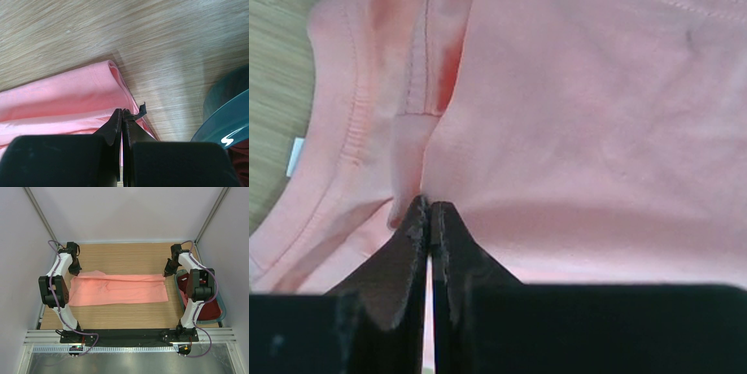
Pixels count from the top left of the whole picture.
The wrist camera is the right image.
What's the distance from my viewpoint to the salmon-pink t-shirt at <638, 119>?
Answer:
Estimated at 8.0 inches.
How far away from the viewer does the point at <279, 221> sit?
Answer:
Around 10.2 inches.
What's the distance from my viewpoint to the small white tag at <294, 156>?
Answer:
Somewhere near 9.5 inches.
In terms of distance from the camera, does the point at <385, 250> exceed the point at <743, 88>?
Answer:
No.
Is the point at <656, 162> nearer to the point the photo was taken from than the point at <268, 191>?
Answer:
Yes.
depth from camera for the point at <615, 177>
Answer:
I'd estimate 8.4 inches.
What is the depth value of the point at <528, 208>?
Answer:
Around 8.3 inches.
